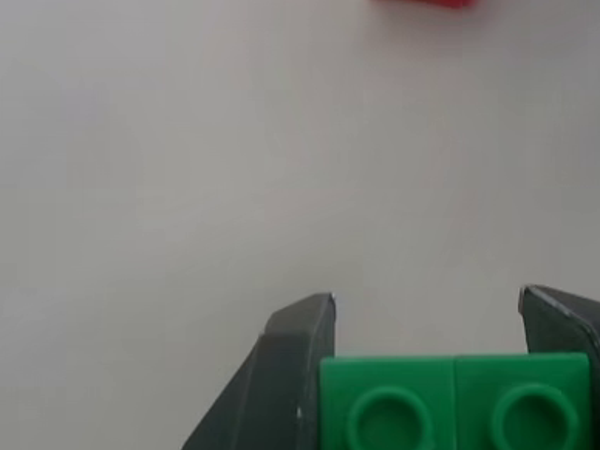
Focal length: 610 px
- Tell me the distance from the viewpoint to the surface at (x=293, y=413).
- 6.0 cm
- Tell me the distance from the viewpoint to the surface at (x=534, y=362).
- 6.6 cm
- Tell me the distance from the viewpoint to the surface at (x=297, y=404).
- 6.2 cm
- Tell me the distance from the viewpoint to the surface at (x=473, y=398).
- 6.6 cm
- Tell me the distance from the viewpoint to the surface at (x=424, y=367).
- 6.7 cm
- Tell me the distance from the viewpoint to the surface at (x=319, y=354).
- 7.6 cm
